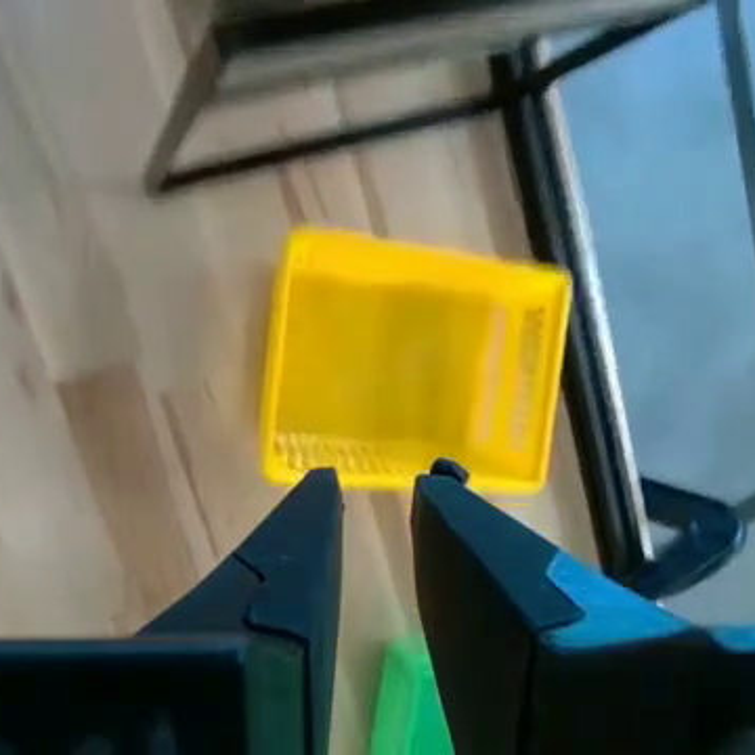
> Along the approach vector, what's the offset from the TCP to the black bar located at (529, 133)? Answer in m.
About 0.308 m.
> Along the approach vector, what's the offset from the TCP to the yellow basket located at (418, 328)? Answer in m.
About 0.266 m.
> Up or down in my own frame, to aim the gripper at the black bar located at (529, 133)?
Up.
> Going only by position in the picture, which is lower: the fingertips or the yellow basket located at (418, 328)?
The fingertips.
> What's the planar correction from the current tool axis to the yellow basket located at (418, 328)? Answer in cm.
Right by 4.4 cm; down by 5.1 cm.
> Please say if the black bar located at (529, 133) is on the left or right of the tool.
Right.
